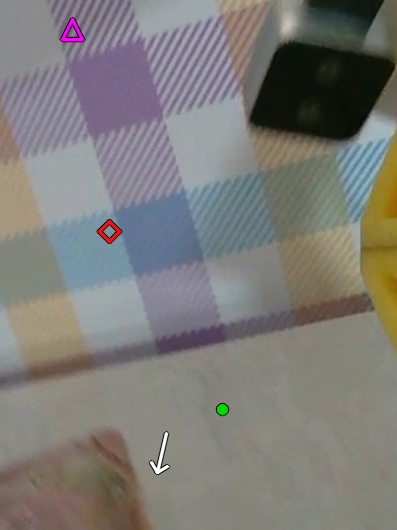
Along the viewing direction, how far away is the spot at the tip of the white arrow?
It's roughly 51.9 cm from the lens.
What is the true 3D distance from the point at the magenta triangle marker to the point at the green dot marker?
About 43.3 cm, straight-line.
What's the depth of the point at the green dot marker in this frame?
I'd estimate 58.4 cm.
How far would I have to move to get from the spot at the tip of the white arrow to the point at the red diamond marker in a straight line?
32.4 cm or so.
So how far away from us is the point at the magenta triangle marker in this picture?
Approximately 67.5 cm.
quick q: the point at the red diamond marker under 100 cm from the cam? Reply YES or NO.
YES.
